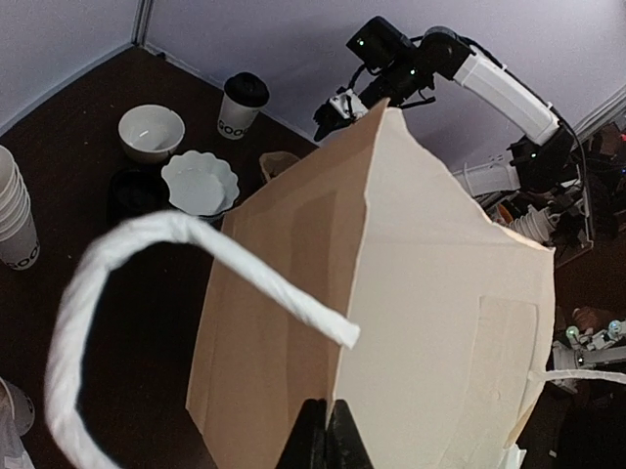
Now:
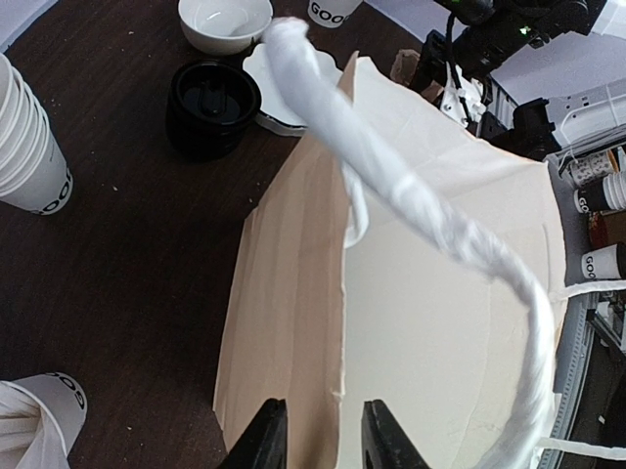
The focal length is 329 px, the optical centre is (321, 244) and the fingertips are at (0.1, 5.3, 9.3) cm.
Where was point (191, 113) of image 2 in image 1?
[123, 205]
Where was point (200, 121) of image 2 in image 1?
[127, 209]
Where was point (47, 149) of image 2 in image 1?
[27, 218]
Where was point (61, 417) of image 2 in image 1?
[15, 409]
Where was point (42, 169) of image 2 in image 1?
[23, 231]
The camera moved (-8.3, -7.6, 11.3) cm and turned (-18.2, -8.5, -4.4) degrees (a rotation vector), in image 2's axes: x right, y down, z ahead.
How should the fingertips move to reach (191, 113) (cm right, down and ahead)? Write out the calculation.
Same point in image 1: (123, 205)
Lens distortion: too large to triangulate
Estimated depth ~ 25.6 cm
Right of the camera ~ -11.3 cm
Down from the camera ~ -11.3 cm
From the fingertips = (right, down, depth) - fingertips = (-11.3, -11.3, 25.6) - (0.1, 5.3, 9.3) = (-11.4, -16.6, 16.3) cm
Would closing now pinch that exact spot? no
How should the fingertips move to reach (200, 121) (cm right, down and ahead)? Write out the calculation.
Same point in image 1: (127, 209)
Lens distortion: too large to triangulate
Estimated depth ~ 26.3 cm
Right of the camera ~ -10.7 cm
Down from the camera ~ -10.8 cm
From the fingertips = (right, down, depth) - fingertips = (-10.7, -10.8, 26.3) - (0.1, 5.3, 9.3) = (-10.8, -16.1, 17.0) cm
Would closing now pinch that exact spot? no
